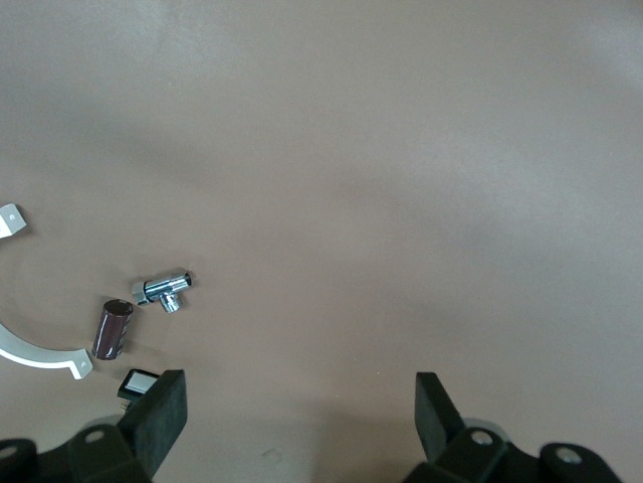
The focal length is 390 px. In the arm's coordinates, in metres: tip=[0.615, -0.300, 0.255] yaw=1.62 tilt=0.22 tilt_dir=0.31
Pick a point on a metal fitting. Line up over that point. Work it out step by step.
Metal fitting: at (164, 289)
Spot straight below the gripper: (299, 231)
Offset right in the picture ≈ -0.144 m
Offset up in the picture ≈ -0.053 m
Picture right, in the arm's axes = (cos(yaw), sin(yaw)) = (cos(1.62), sin(1.62)) = (-0.049, 0.999)
Picture up, in the arm's axes = (-sin(yaw), cos(yaw)) = (-0.999, -0.049)
Move = offset right · picture right + offset up · picture up = -0.144 · (-0.049, 0.999) + (-0.053) · (-0.999, -0.049) = (0.060, -0.141) m
New position = tip + move = (0.615, -0.300) + (0.060, -0.141) = (0.675, -0.441) m
Distance to move = √(0.060² + (-0.141)²) = 0.153 m
Already lined up (within 0.02 m)? 0.153 ≥ 0.02, so no
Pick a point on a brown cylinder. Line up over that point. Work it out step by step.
Brown cylinder: at (117, 311)
Spot straight below the gripper: (299, 231)
Offset right in the picture ≈ -0.197 m
Offset up in the picture ≈ -0.076 m
Picture right, in the arm's axes = (cos(yaw), sin(yaw)) = (cos(1.62), sin(1.62)) = (-0.049, 0.999)
Picture up, in the arm's axes = (-sin(yaw), cos(yaw)) = (-0.999, -0.049)
Move = offset right · picture right + offset up · picture up = -0.197 · (-0.049, 0.999) + (-0.076) · (-0.999, -0.049) = (0.086, -0.193) m
New position = tip + move = (0.615, -0.300) + (0.086, -0.193) = (0.701, -0.493) m
Distance to move = √(0.086² + (-0.193)²) = 0.211 m
Already lined up (within 0.02 m)? 0.211 ≥ 0.02, so no
